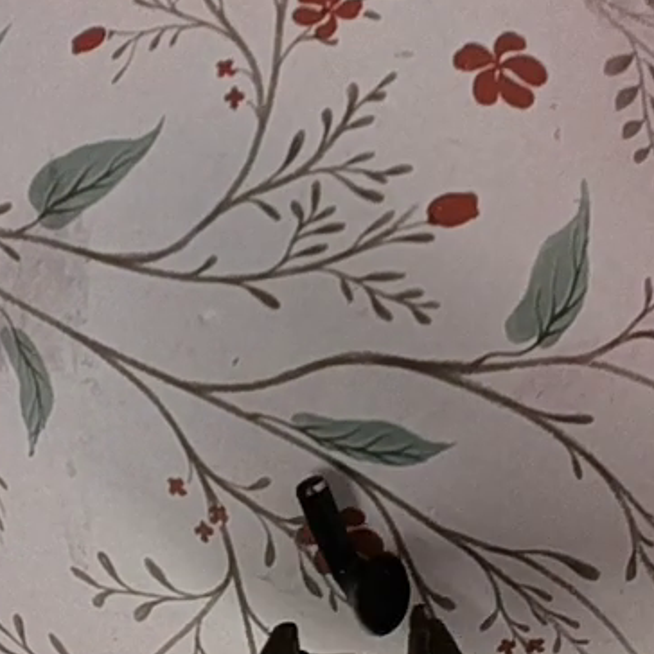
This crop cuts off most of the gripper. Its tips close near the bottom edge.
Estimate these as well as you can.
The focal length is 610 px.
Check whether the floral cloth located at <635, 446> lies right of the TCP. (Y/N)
Y
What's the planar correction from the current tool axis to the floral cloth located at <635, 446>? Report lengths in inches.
right 2.1 in / up 0.8 in
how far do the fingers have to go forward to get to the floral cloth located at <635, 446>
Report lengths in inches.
1.1 in
